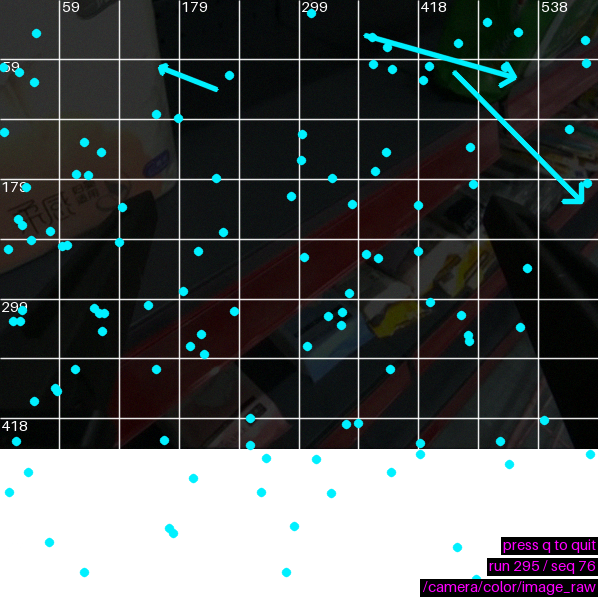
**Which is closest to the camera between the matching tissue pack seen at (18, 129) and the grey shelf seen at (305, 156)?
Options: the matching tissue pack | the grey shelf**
the matching tissue pack

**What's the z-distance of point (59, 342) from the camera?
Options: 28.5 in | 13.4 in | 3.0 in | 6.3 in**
3.0 in

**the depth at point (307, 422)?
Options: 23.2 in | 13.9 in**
23.2 in

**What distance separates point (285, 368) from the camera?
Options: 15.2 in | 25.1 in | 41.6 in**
25.1 in

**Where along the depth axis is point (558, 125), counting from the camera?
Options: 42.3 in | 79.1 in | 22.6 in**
42.3 in

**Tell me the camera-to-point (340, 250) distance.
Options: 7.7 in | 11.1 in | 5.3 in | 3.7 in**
11.1 in

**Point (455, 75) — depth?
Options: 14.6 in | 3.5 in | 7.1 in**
14.6 in

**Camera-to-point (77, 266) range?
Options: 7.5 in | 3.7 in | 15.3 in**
3.7 in

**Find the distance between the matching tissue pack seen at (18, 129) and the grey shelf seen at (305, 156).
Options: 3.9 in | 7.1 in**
7.1 in

